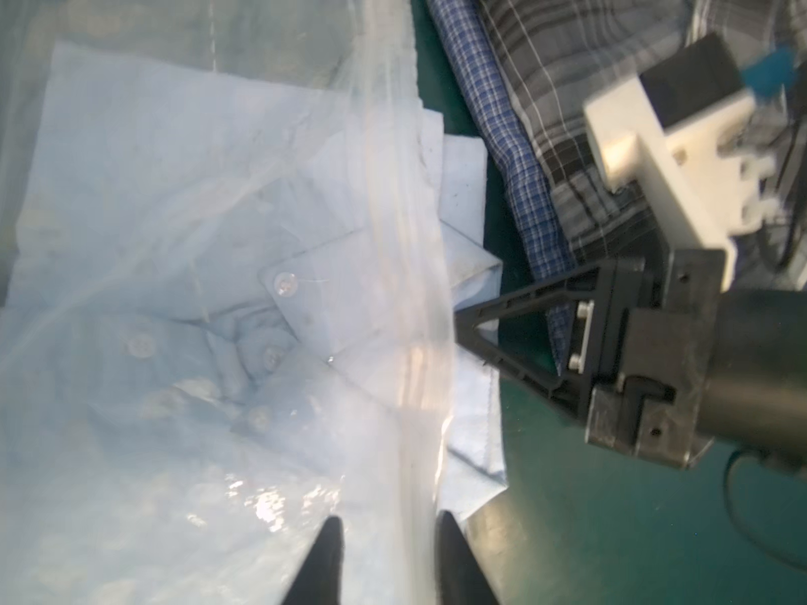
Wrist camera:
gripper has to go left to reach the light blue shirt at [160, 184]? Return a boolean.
True
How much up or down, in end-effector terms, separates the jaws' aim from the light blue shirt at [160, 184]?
The light blue shirt at [160, 184] is 64 mm up.
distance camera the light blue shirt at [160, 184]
I'd say 161 mm.
